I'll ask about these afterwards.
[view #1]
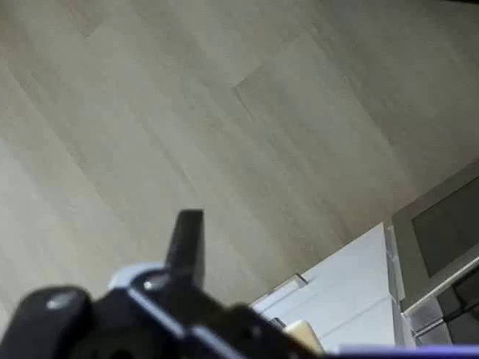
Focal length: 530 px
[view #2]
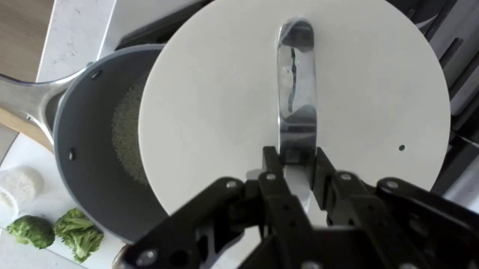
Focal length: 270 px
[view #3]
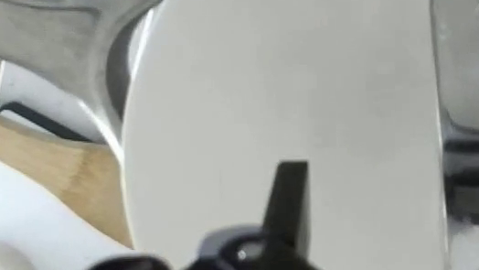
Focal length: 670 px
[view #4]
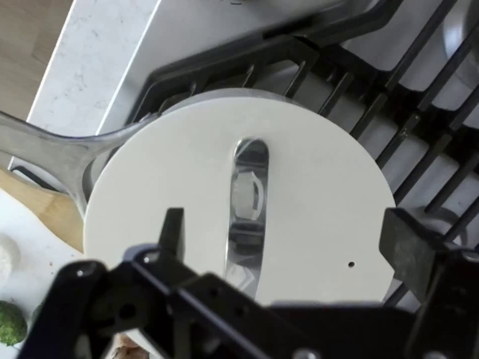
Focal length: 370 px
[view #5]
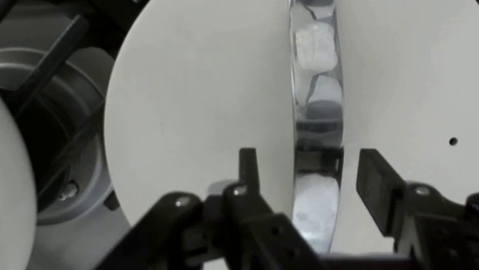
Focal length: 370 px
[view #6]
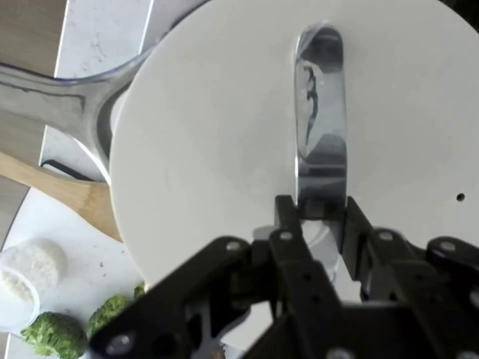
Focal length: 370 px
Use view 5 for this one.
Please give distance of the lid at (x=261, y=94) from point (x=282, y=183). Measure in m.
0.05 m

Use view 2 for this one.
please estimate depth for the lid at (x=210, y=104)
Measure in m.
0.17 m

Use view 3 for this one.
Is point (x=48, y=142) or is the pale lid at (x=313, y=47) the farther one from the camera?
point (x=48, y=142)

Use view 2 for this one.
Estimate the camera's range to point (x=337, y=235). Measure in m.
0.09 m

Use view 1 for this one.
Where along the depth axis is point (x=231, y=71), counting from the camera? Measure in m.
1.30 m

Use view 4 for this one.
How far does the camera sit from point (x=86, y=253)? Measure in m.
0.23 m

